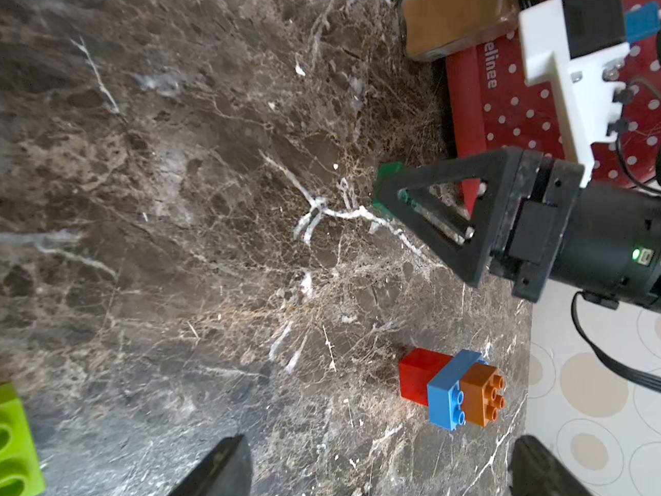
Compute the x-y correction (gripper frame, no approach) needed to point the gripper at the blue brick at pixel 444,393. Go 2.0 in to the right and 4.4 in down.
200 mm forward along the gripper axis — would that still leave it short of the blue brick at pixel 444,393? no
